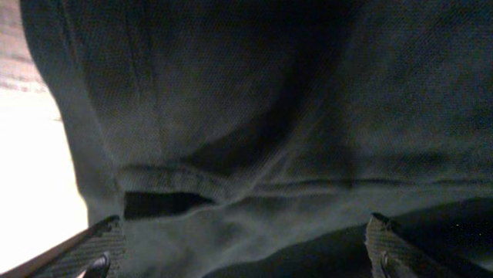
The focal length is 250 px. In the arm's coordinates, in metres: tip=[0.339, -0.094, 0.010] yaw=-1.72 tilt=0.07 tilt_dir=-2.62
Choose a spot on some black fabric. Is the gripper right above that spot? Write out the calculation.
Black fabric: at (295, 112)
Going straight down, the gripper lands at: (243, 199)
Error right in the image ≈ 0.019 m
Error up in the image ≈ 0.040 m
Image right, in the arm's axes = (cos(yaw), sin(yaw)) = (cos(-1.72), sin(-1.72)) = (-0.149, -0.989)
Image up, in the arm's axes = (-sin(yaw), cos(yaw)) = (0.989, -0.149)
Move = error right × image right + error up × image up = 0.019 × (-0.149, -0.989) + 0.040 × (0.989, -0.149) = (0.037, -0.025) m
Target = tip + move = (0.339, -0.094) + (0.037, -0.025) = (0.376, -0.119) m
Distance to move = √(0.037² + (-0.025)²) = 0.045 m
Lined up (within 0.02 m)? 0.045 ≥ 0.02, so no
